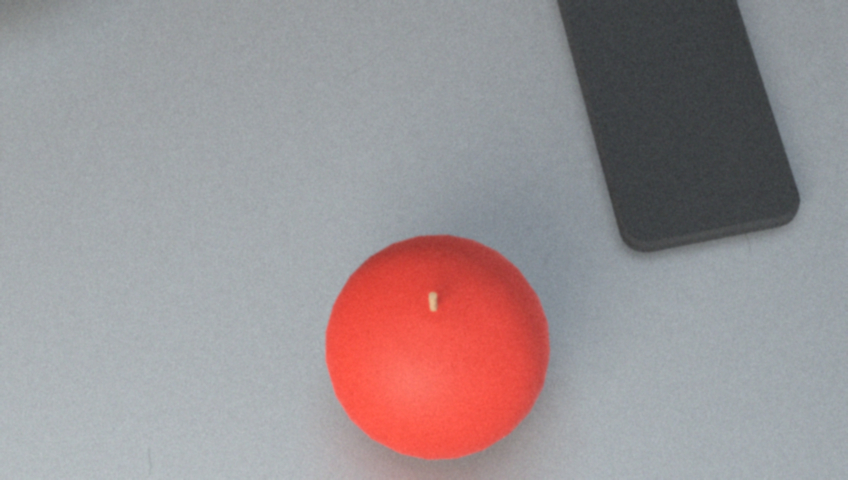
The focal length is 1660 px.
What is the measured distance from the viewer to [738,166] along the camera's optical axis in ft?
2.080

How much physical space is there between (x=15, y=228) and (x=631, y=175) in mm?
239

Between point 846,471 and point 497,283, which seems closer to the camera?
point 497,283

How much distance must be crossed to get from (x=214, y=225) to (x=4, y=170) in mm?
88

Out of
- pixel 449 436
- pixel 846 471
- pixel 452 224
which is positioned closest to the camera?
pixel 449 436

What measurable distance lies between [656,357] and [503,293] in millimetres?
87

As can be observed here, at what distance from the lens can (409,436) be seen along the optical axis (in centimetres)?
55.4

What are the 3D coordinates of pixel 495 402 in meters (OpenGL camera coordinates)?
(0.024, -0.054, -0.550)

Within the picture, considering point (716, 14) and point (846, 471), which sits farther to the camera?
point (716, 14)

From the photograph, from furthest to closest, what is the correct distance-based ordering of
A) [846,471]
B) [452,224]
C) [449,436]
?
1. [452,224]
2. [846,471]
3. [449,436]

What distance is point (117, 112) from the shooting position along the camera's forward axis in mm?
664

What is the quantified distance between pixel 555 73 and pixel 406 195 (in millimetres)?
80

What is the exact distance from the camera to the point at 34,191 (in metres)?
0.651

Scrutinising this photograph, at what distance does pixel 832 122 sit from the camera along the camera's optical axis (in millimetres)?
649

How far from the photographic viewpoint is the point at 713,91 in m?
0.648

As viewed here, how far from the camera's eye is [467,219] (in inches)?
25.14

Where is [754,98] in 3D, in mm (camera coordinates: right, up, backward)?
(128, 55, -646)

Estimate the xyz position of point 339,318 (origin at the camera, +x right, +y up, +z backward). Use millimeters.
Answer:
(-29, -27, -562)

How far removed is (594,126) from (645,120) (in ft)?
0.065

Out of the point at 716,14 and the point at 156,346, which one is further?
the point at 716,14

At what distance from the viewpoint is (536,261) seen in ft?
2.067

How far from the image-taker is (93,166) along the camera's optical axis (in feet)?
2.148

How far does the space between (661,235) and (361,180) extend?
11.8 cm
